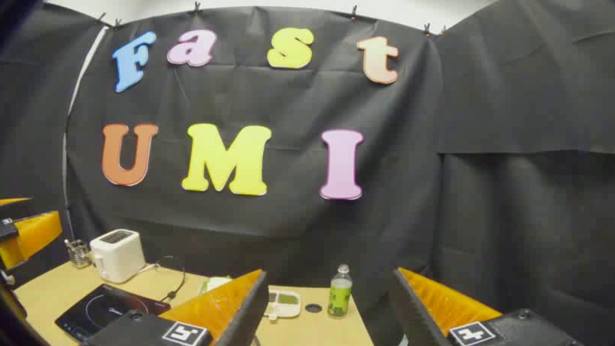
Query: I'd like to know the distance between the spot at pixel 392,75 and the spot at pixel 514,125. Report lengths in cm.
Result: 58.5 cm.
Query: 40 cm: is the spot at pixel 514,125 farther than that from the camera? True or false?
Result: True.
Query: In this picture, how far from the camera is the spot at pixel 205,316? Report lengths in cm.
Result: 8.6 cm.
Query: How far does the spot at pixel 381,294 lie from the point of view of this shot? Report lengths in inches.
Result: 36.4 in.
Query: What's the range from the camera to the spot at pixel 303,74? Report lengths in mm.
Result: 961 mm.
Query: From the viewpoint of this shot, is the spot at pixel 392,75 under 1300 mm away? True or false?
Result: True.
